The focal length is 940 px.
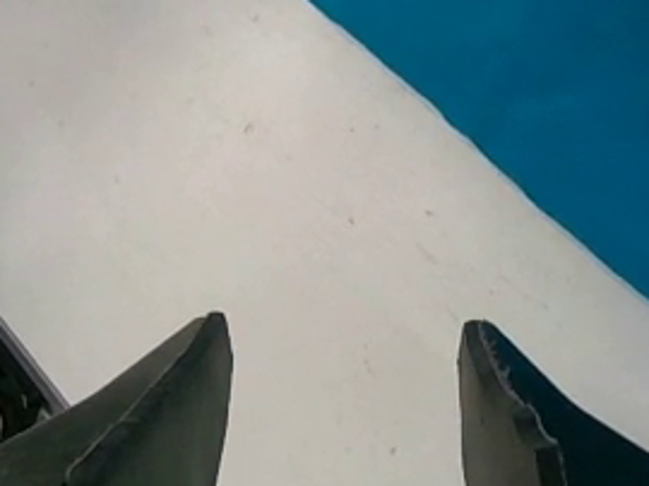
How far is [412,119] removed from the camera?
33.8 centimetres

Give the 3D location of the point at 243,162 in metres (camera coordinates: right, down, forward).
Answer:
(-0.033, -0.034, 0.401)

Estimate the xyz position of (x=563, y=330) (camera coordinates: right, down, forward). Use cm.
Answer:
(7.8, 2.9, 30.4)

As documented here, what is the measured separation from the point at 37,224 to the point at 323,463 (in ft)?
0.749

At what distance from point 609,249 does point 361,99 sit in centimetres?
12.1

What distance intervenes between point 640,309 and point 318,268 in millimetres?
137

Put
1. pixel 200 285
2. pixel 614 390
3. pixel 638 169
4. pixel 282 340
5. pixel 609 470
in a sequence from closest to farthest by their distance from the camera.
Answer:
pixel 609 470 < pixel 638 169 < pixel 614 390 < pixel 282 340 < pixel 200 285

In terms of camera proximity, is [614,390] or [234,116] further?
[234,116]

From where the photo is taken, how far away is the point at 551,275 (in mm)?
305

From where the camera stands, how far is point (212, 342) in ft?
0.442

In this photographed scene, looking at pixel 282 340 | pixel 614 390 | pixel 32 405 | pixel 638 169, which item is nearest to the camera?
pixel 638 169

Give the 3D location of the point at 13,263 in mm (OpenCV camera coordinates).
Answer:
(-176, 12, 544)

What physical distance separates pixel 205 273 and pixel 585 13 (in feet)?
0.728

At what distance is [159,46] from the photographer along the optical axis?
43.3cm

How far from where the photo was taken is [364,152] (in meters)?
0.355

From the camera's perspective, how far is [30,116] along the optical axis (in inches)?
20.31

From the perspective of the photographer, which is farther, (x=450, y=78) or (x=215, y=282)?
(x=215, y=282)

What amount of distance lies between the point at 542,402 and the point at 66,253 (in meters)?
0.433

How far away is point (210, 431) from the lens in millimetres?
133

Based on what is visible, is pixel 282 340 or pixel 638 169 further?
pixel 282 340

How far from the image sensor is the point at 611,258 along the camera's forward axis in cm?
27.2

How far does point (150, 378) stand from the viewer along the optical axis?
11.4 centimetres

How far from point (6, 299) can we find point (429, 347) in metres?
0.307
